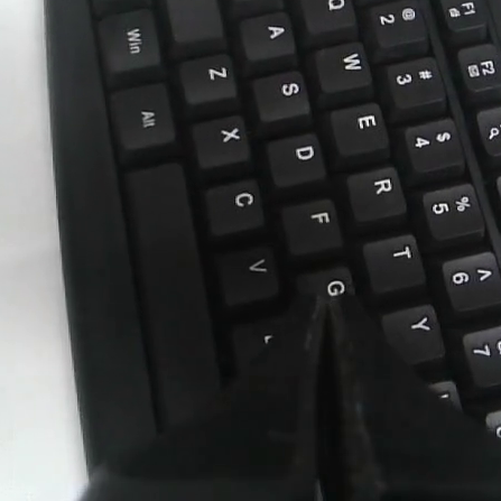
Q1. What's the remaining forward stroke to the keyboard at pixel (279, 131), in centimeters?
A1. Roughly 5.0 centimeters.

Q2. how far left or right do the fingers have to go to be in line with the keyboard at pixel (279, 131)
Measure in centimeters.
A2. Roughly 1.2 centimeters left.

